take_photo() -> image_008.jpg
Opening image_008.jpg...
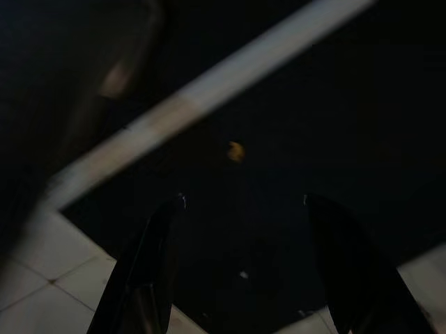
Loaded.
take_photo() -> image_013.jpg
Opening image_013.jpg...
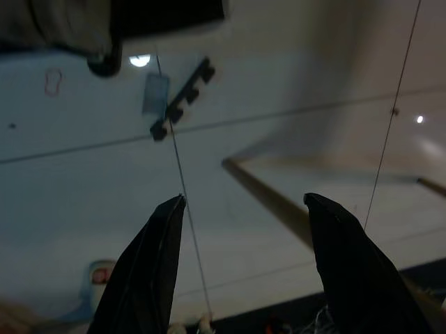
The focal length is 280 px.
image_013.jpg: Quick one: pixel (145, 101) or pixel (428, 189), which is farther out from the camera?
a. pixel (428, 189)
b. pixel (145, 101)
a
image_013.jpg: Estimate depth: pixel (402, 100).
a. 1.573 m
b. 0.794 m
b
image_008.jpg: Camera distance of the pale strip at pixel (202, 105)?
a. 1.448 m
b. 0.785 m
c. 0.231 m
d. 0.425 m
d
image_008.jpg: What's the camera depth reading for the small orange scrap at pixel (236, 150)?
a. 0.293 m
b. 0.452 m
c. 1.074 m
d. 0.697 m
b
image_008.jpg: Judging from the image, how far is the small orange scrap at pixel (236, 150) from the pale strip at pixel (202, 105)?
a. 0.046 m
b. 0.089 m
b
